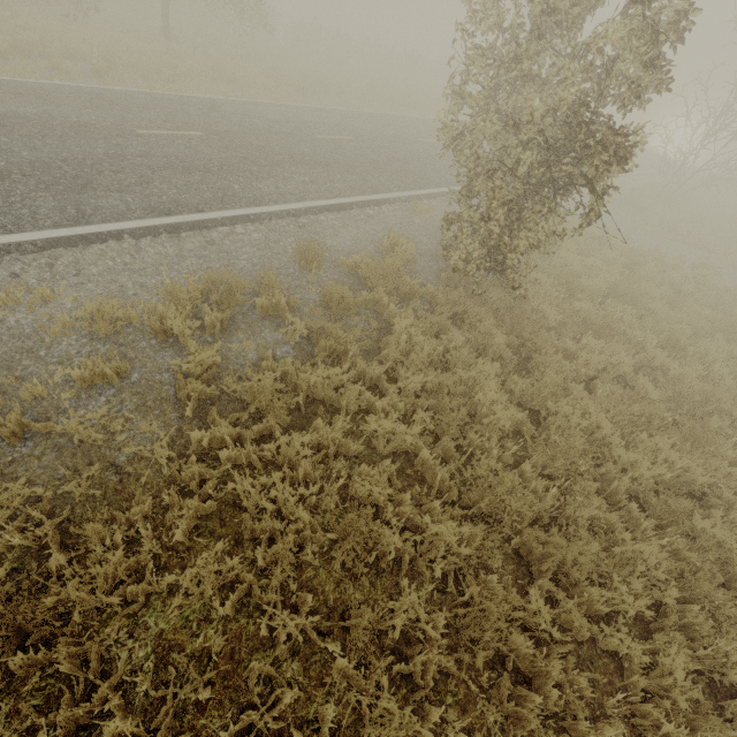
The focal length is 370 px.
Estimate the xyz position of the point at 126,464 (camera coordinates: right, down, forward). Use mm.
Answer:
(-2387, 947, 3629)

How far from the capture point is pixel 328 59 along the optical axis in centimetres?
2369

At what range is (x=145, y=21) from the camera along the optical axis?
18094mm

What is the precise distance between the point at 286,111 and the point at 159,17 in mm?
13559

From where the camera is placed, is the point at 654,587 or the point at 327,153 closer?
the point at 654,587

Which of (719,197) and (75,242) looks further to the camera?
(719,197)

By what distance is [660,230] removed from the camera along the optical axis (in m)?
15.4

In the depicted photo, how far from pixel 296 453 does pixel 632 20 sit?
303 inches

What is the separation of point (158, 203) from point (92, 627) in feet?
20.8

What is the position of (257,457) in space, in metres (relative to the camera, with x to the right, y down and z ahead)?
(-1.14, 0.92, 3.79)

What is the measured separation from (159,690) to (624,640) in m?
3.84

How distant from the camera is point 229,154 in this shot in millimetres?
8617

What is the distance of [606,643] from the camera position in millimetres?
3504

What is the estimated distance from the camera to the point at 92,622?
2787 mm

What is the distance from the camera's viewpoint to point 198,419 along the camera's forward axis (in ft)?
13.6

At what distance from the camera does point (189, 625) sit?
2953 millimetres

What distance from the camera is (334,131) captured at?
1210cm

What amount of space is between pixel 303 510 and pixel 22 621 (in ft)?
6.59

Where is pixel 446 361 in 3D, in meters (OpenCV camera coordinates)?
(1.28, -0.12, 6.07)

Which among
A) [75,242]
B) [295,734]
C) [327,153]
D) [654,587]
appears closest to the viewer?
[295,734]

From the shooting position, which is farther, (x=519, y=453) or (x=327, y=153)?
(x=327, y=153)

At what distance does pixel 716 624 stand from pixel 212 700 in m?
4.59

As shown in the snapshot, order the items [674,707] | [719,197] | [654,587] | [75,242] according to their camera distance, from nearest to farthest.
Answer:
[674,707] → [654,587] → [75,242] → [719,197]
